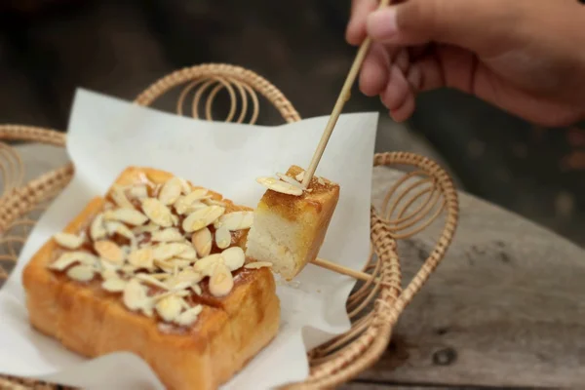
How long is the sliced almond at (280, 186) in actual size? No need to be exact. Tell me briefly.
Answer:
Probably 2cm.
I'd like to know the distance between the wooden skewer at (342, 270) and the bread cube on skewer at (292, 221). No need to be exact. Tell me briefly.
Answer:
About 6cm.
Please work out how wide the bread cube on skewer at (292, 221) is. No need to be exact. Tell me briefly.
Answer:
Around 3cm across.
